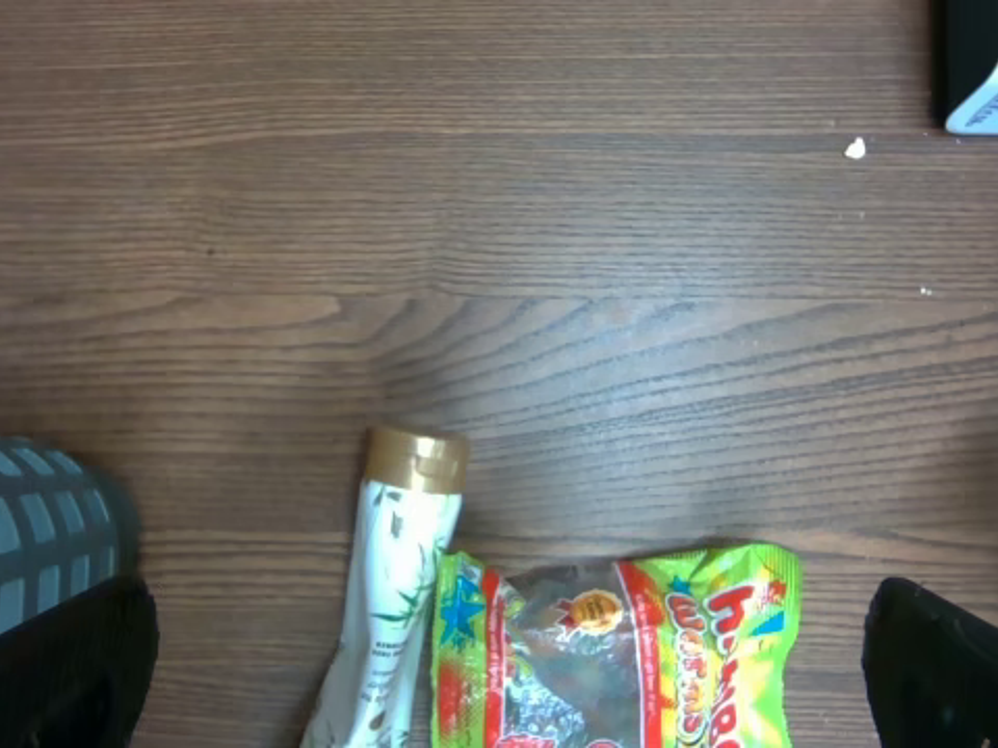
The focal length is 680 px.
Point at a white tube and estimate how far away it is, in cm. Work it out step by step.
Location: (418, 460)
Endpoints: (348, 584), (431, 603)
Size in pixels = sqrt((431 - 348)^2 + (603 - 584)^2) = 85 px
Real size ≈ 4.0 cm
Depth = focal length * real size / size in pixels = 680 * 4.0 / 85 = 32.0 cm
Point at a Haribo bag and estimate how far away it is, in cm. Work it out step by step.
Location: (620, 653)
Endpoints: (433, 646), (791, 646)
Size in pixels = 791 - 433 = 358 px
Real size ≈ 17.2 cm
Depth = focal length * real size / size in pixels = 680 * 17.2 / 358 = 32.7 cm
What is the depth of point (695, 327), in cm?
35.7
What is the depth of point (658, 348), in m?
0.356
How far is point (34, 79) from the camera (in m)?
0.361
